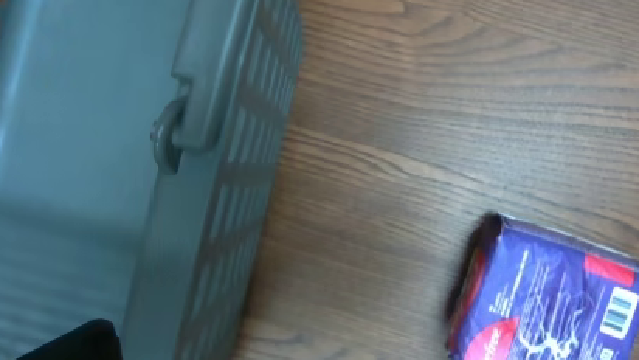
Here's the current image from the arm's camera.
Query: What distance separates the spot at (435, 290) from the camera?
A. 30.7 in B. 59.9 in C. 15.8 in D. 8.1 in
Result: C.
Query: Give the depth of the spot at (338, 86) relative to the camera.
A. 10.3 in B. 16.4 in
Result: B.
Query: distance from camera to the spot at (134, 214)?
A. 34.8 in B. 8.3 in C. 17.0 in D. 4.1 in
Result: C.
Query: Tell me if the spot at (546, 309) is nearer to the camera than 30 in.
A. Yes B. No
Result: A.
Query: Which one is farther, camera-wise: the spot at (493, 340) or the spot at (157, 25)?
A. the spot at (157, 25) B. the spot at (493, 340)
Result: A.
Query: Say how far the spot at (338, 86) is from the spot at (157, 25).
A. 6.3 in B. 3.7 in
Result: A.
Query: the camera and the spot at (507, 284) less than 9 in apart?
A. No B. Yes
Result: A.
